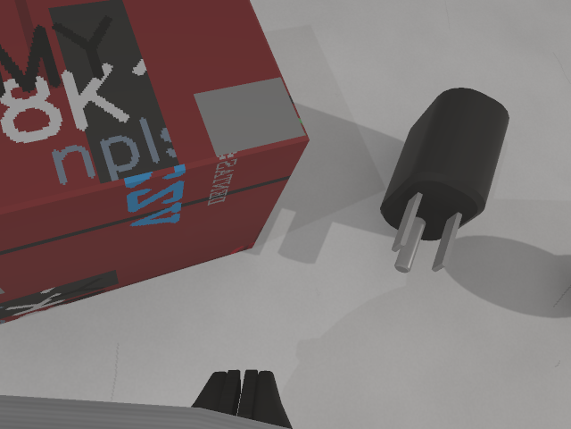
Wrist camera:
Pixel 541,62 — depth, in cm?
About 22.3 cm
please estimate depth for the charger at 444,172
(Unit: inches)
About 5.7 in
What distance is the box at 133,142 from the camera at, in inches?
About 3.7 in
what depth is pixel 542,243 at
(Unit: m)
About 0.190 m
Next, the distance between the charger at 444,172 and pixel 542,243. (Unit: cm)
About 6.8 cm
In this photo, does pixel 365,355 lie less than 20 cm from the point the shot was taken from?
Yes
